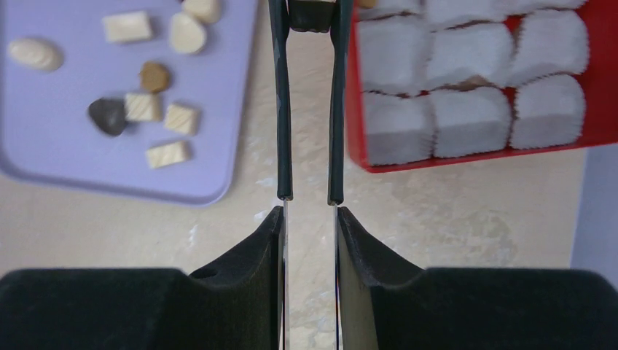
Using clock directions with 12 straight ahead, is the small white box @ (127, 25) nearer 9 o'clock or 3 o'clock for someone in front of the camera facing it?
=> 3 o'clock.
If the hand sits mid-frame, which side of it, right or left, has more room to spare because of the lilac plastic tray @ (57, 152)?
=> Right.
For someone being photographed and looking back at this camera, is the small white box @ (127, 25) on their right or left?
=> Right.
